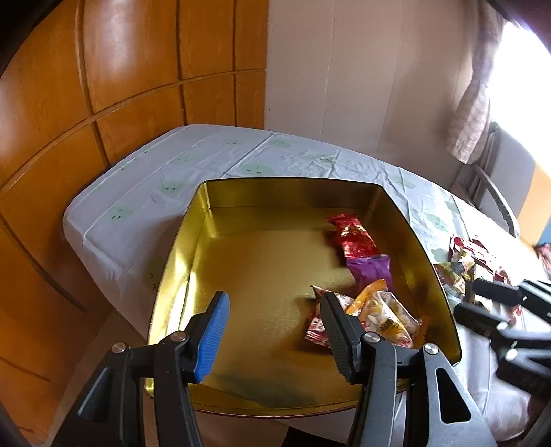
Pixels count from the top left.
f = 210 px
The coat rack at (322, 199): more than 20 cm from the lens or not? The camera can't see the coat rack from here.
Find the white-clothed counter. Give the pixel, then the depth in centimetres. (144, 192), 36 cm
